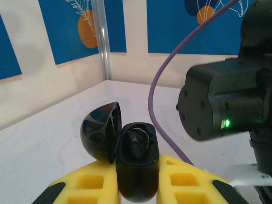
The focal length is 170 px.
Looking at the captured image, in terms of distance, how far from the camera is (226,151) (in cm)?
33.6

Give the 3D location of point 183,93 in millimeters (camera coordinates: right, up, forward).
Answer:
(48, 9, 171)

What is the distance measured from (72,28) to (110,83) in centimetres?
27.6

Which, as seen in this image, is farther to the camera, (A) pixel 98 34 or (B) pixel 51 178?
(A) pixel 98 34

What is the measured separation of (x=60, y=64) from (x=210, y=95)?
63.6cm

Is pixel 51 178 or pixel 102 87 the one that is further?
pixel 102 87

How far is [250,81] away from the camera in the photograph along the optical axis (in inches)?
5.40

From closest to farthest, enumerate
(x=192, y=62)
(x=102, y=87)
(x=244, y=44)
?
(x=244, y=44) → (x=192, y=62) → (x=102, y=87)

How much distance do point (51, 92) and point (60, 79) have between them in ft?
0.208

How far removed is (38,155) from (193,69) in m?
0.369

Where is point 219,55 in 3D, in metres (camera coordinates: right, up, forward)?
(0.304, 0.170, 0.609)

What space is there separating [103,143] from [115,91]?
62.8 cm

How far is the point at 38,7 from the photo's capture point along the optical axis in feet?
1.783

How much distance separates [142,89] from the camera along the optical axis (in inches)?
26.97

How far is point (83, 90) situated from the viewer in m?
0.761

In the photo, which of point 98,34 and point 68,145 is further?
point 98,34

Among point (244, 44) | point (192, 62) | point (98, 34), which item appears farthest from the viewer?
point (98, 34)

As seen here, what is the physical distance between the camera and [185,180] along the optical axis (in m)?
0.068

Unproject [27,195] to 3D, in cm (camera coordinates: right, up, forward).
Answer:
(-18.0, -15.6, 27.4)

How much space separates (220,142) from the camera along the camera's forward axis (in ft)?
1.192

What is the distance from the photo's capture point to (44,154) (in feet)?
1.201

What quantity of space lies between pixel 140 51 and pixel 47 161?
577 millimetres

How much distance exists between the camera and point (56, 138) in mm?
417
